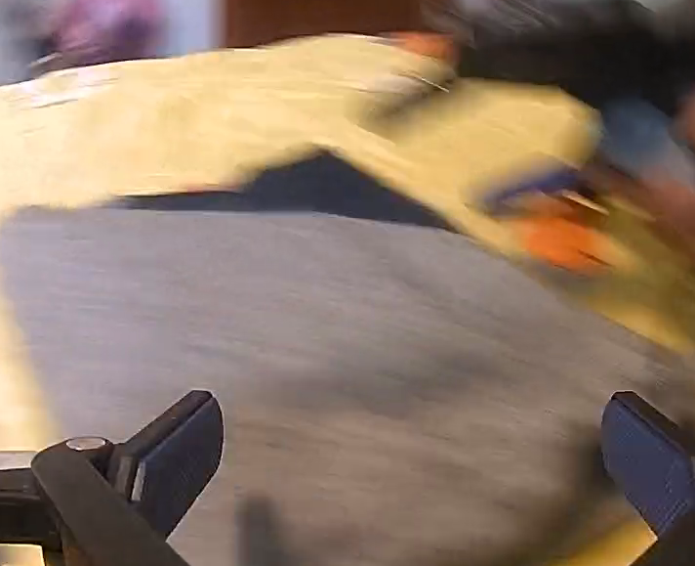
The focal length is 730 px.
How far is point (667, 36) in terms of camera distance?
260 mm

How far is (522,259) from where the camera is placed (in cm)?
34.8

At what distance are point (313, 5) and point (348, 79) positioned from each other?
192.5 cm

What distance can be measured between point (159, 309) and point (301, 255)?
0.236 feet

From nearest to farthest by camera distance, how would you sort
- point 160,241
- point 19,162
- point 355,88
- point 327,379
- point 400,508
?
point 400,508, point 327,379, point 160,241, point 19,162, point 355,88

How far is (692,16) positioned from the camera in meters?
0.25

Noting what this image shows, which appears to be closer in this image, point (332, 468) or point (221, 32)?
point (332, 468)

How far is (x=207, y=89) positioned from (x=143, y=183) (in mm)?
177

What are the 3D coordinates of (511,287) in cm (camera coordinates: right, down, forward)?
(7.1, 0.2, 31.5)

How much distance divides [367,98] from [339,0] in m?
2.02

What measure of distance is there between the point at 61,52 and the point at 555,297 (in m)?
1.88

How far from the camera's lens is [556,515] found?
20.7cm

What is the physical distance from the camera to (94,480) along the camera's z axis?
91mm

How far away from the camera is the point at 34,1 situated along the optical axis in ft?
5.77

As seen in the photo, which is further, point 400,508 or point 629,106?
point 629,106

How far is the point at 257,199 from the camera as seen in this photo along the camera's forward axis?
39.8 cm

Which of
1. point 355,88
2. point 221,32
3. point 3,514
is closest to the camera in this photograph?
point 3,514

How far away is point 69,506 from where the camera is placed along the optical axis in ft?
0.28

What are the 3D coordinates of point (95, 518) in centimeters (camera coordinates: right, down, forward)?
(-3.1, 2.9, 8.2)

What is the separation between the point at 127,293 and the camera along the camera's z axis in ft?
1.03

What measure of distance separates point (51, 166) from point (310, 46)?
347mm

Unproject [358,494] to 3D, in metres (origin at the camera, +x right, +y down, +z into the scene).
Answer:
(0.003, 0.065, 0.219)
